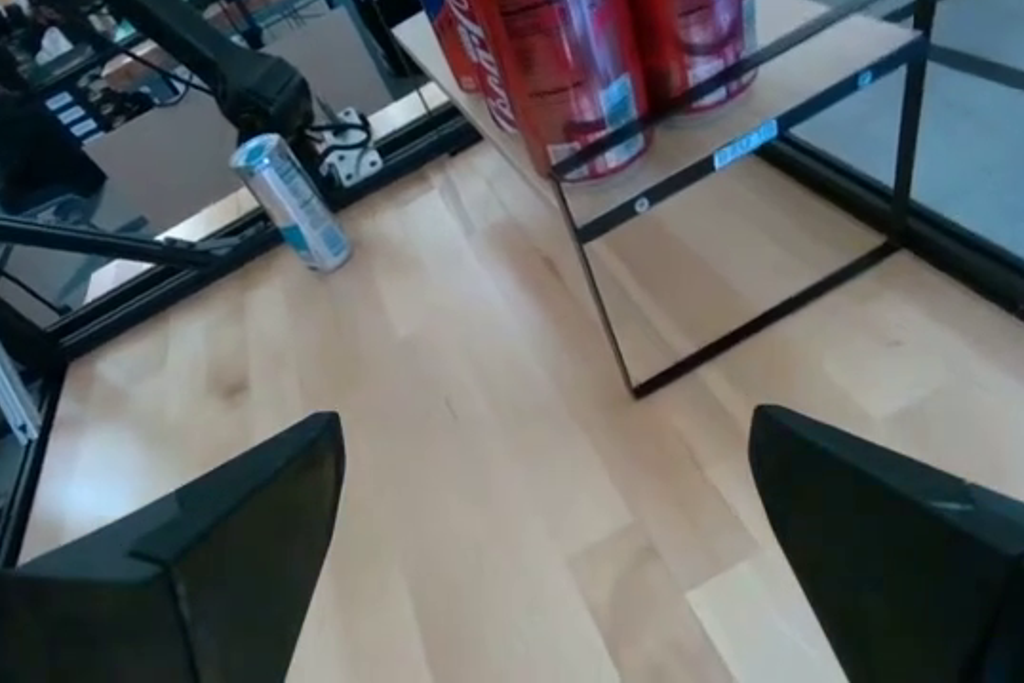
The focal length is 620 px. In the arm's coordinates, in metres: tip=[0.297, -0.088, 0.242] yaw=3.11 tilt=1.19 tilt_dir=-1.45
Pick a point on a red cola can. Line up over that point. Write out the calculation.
Red cola can: pixel (560, 39)
Where the gripper would land: below the picture
Error right in the picture ≈ 0.018 m
Error up in the picture ≈ 0.207 m
Picture right, in the arm's axes = (cos(yaw), sin(yaw)) = (cos(3.11), sin(3.11)) = (-1.000, 0.032)
Picture up, in the arm's axes = (-sin(yaw), cos(yaw)) = (-0.032, -1.000)
Move = error right × picture right + error up × picture up = 0.018 × (-1.000, 0.032) + 0.207 × (-0.032, -1.000) = (-0.025, -0.206) m
Goal = tip + move = (0.297, -0.088) + (-0.025, -0.206) = (0.272, -0.294) m
Length of the move = √((-0.025)² + (-0.206)²) = 0.208 m
Lined up already (within 0.02 m)? 0.208 ≥ 0.02, so no
